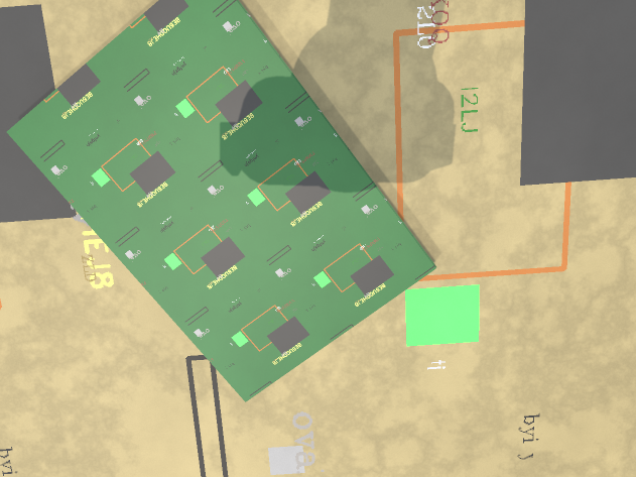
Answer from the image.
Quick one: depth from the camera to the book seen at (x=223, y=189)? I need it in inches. 14.0
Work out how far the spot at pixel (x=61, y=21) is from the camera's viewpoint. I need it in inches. 13.2
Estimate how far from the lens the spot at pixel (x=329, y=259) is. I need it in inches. 14.5
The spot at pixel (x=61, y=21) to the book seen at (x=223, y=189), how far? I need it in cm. 13.2
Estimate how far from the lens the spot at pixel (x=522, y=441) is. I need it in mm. 420
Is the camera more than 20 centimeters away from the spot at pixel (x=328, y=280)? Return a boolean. True
